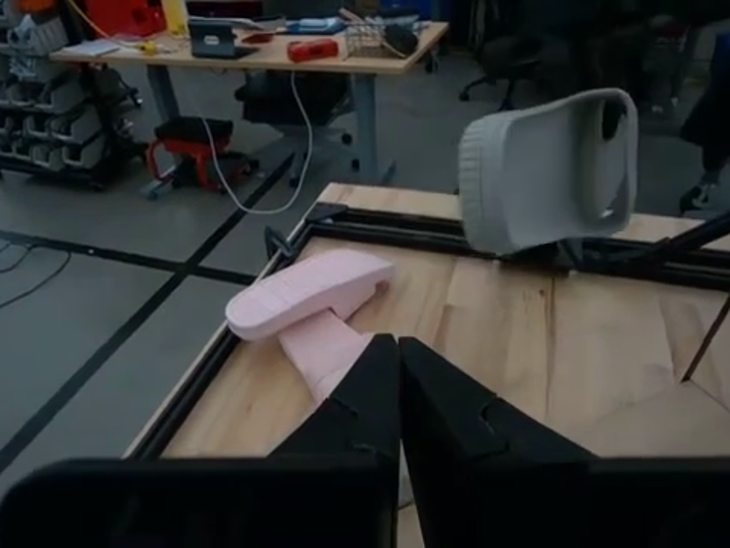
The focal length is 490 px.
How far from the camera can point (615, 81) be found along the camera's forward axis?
0.404 meters

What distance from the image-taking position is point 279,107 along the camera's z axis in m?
2.657

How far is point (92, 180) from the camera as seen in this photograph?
2.883 m

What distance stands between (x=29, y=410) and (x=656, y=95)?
10.564ft

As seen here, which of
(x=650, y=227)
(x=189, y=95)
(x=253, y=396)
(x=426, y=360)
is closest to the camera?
(x=426, y=360)

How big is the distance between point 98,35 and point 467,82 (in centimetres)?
277.2

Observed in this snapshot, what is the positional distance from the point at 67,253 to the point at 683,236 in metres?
2.590

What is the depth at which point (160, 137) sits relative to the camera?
2776 millimetres

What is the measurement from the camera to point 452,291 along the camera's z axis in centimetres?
71.8

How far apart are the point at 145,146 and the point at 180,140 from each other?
1.506 feet

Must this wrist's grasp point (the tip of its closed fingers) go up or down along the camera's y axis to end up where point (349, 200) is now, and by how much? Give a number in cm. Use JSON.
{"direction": "up", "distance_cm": 16.0}

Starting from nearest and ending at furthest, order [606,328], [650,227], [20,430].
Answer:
[606,328] < [650,227] < [20,430]

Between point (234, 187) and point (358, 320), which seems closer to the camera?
point (358, 320)

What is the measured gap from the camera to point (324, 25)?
234.3 centimetres

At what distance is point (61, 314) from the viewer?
80.27 inches

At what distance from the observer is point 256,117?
2.752m

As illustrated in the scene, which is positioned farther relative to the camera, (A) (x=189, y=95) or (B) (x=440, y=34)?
(A) (x=189, y=95)

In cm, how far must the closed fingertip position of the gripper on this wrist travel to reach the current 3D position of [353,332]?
49.5

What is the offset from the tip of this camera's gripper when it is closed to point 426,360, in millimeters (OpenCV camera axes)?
(4, -4, -18)

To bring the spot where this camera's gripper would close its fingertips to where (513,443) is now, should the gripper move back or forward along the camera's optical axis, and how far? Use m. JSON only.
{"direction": "back", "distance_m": 0.047}

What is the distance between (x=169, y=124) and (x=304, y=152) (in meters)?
0.809

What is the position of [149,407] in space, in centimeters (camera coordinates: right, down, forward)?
(-72.6, 44.9, 163.1)

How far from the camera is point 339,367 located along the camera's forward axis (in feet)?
1.792

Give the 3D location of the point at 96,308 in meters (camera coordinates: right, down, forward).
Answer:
(-1.148, 0.147, 2.065)

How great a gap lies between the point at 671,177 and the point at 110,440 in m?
2.800

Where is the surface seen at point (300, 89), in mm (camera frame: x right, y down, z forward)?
(-337, -960, 2556)

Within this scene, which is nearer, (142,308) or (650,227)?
(650,227)
